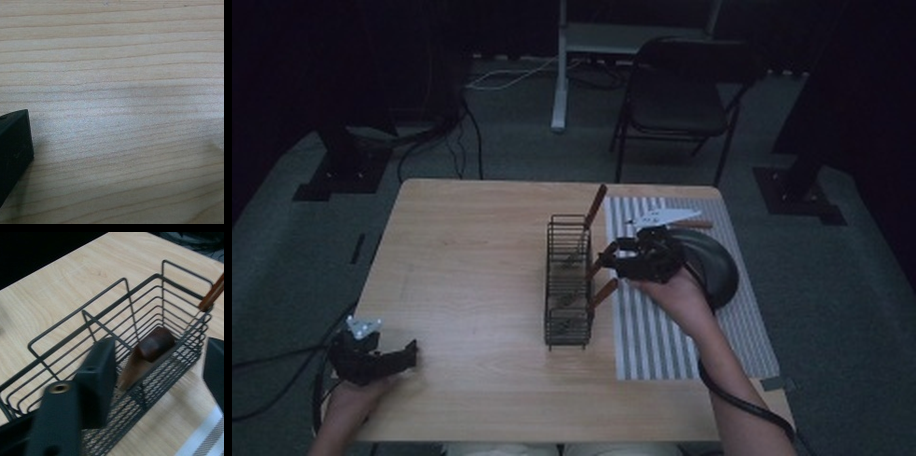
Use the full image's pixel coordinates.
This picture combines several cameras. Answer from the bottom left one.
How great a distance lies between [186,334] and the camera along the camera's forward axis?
6.88 inches

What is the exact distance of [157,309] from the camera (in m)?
0.374

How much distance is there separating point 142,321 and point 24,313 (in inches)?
9.65

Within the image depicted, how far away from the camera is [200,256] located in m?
0.444

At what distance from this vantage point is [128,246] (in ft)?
1.721

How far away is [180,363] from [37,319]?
29.2 cm

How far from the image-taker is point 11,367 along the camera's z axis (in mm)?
365

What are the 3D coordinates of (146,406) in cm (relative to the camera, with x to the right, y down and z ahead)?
(4.0, 7.2, 23.1)

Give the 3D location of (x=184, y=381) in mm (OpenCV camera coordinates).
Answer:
(104, 55, 281)

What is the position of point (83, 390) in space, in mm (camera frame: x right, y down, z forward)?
(-10, 17, 77)

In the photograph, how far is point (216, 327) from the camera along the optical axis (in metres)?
0.321

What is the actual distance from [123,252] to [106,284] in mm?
129

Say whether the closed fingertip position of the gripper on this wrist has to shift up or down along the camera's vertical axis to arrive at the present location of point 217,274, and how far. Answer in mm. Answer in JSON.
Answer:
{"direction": "up", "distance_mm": 153}

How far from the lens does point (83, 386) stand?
0.252ft

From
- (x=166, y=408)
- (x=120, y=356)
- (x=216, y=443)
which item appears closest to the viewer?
(x=216, y=443)

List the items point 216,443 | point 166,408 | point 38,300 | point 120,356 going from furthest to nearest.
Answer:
1. point 38,300
2. point 120,356
3. point 166,408
4. point 216,443

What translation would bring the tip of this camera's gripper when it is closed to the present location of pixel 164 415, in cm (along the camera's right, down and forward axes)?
(4.5, 8.8, 15.0)

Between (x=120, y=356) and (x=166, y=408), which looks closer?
(x=166, y=408)

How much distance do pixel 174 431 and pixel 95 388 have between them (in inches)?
8.34

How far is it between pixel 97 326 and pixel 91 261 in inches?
8.67

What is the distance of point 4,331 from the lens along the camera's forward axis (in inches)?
16.68

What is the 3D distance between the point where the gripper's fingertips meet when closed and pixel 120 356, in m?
0.215

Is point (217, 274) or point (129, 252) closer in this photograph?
point (217, 274)

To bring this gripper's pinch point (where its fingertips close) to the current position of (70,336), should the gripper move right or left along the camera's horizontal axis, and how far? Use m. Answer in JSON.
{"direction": "left", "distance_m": 0.064}

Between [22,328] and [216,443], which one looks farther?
[22,328]

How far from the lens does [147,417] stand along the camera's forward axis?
0.265 metres

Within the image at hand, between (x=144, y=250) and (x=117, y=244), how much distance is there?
8.2 centimetres
